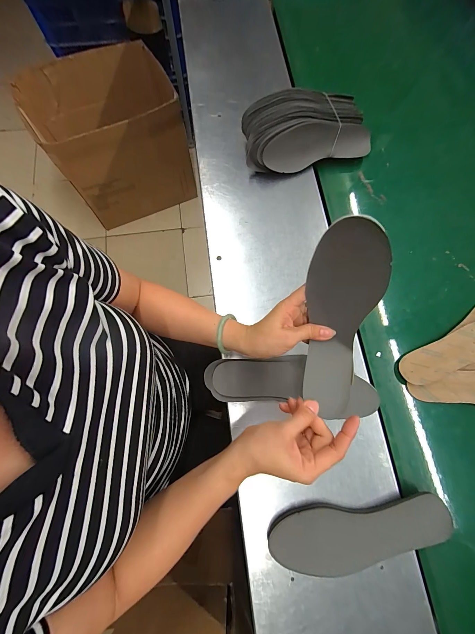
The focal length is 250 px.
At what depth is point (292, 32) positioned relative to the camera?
35.01 inches

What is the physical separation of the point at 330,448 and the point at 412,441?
9.80 inches

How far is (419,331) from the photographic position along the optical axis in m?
0.474

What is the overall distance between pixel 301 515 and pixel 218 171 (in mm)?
642

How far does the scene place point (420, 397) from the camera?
0.442 m

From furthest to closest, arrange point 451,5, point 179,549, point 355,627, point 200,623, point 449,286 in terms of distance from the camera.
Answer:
point 451,5 → point 449,286 → point 200,623 → point 355,627 → point 179,549

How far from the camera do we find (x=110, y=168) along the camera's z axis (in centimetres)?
105.1

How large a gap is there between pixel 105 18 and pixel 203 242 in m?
0.951

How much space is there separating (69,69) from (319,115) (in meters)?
1.159

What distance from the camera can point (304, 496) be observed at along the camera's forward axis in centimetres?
38.9

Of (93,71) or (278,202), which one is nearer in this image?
(278,202)

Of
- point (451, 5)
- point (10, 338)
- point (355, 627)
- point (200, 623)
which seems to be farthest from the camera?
point (451, 5)

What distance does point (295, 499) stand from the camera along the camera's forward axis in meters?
0.388

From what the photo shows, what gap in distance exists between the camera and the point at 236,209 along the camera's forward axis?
52.0 centimetres

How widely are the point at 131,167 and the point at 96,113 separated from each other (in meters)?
0.350

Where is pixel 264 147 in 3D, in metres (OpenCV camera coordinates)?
(0.051, -0.319, 0.479)

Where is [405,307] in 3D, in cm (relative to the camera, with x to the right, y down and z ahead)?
(32.5, -1.8, 49.1)

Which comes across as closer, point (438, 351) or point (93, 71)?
point (438, 351)

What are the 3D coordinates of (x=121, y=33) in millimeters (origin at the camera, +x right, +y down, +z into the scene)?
(-498, -1211, 1086)

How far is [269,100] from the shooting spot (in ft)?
1.633

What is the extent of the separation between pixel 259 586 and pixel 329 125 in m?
0.793

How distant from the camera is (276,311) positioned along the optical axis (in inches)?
13.01

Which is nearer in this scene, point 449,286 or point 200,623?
point 200,623
